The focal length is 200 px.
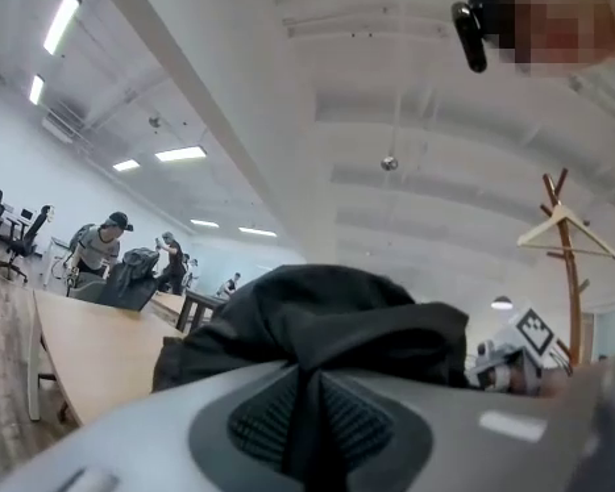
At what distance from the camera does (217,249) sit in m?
6.306

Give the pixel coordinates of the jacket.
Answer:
(335, 321)

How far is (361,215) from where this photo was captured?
4.858 meters

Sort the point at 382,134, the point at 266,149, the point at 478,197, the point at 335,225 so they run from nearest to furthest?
the point at 266,149 → the point at 382,134 → the point at 478,197 → the point at 335,225

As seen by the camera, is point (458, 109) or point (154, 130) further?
point (154, 130)

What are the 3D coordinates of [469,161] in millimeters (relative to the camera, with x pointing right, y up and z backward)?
(2575, 1394, -2587)

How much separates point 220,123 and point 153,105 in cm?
301.8

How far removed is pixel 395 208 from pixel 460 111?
8.151 feet

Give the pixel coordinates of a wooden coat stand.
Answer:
(559,255)

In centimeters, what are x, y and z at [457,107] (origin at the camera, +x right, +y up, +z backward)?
(184.0, 173.8, -186.8)

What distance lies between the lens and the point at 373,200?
13.834 feet

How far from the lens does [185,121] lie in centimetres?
301.5

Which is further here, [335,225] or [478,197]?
[335,225]

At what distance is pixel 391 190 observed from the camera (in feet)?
12.403

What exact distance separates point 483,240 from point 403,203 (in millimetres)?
2392

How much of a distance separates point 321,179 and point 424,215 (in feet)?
7.991

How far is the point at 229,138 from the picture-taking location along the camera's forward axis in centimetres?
141.9

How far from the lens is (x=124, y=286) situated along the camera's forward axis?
113.1 centimetres

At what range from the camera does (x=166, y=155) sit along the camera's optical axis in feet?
9.538
